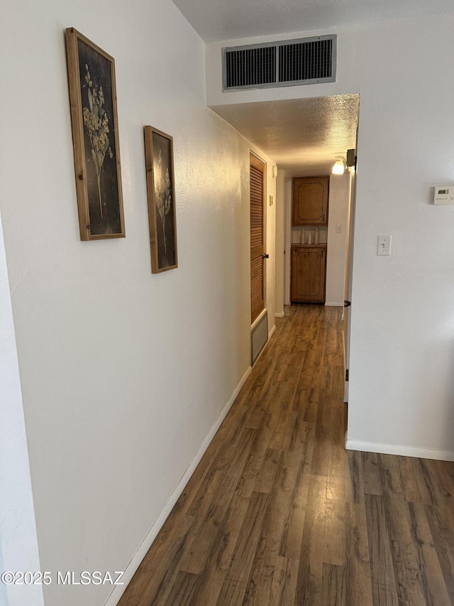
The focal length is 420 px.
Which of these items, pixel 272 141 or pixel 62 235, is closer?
pixel 62 235

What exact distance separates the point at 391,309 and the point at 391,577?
1.34 m

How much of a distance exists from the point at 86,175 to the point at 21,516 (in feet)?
3.05

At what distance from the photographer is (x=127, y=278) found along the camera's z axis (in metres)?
1.59

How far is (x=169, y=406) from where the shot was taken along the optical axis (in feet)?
6.70

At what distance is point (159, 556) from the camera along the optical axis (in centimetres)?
179

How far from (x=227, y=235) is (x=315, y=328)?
280cm

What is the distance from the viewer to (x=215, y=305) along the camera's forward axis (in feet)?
9.11

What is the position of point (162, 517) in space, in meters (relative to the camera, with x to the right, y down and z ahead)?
(-0.30, 1.00, 1.97)

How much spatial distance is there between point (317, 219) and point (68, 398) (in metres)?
5.99

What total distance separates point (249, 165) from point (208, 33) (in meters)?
1.44

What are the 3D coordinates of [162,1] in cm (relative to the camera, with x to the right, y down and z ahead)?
(-29, -134, 187)

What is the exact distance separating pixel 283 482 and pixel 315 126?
7.73 ft

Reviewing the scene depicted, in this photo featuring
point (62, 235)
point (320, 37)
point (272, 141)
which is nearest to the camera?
point (62, 235)

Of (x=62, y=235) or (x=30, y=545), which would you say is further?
(x=62, y=235)

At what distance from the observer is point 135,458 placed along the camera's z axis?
5.57ft

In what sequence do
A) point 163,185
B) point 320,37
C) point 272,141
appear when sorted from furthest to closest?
1. point 272,141
2. point 320,37
3. point 163,185

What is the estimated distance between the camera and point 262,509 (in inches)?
82.0

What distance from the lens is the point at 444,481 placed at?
228 cm

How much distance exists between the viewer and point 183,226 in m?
2.16

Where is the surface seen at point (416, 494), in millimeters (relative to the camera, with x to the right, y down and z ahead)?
(981, 990, 2168)

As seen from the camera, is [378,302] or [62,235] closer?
[62,235]

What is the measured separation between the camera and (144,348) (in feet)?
5.76
